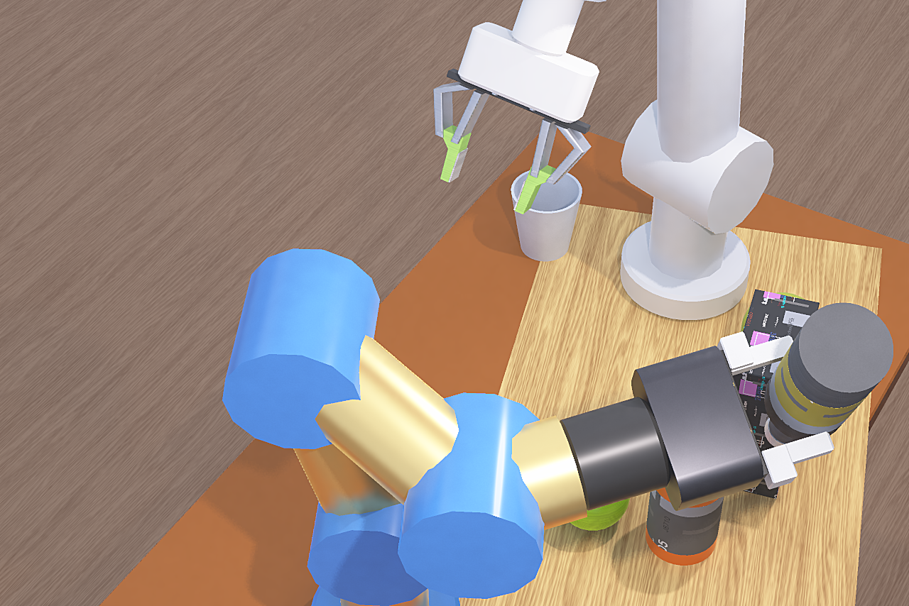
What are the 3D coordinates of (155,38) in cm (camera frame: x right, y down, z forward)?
(-70.5, -62.4, 363.6)

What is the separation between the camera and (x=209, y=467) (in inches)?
105.50

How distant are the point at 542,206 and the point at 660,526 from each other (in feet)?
1.51

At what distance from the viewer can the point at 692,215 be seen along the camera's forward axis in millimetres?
1517

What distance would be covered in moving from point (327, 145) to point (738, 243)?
1803 mm

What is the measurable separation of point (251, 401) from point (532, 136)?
2.34 metres

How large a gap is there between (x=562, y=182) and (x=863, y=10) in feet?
7.38

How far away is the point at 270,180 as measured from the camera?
127.83 inches

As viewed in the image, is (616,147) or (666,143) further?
(616,147)

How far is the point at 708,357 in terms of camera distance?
3.526 ft

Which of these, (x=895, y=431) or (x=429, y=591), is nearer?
(x=429, y=591)

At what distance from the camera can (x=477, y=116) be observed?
129.8 centimetres

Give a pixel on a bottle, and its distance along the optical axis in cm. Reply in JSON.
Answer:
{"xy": [826, 372], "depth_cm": 97.8}

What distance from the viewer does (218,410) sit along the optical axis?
2.78 m

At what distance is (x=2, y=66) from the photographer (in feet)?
11.69

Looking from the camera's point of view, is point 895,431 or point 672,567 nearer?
point 672,567

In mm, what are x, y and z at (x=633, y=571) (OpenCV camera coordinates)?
(160, 241, 1380)

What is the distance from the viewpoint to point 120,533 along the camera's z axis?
8.464 ft
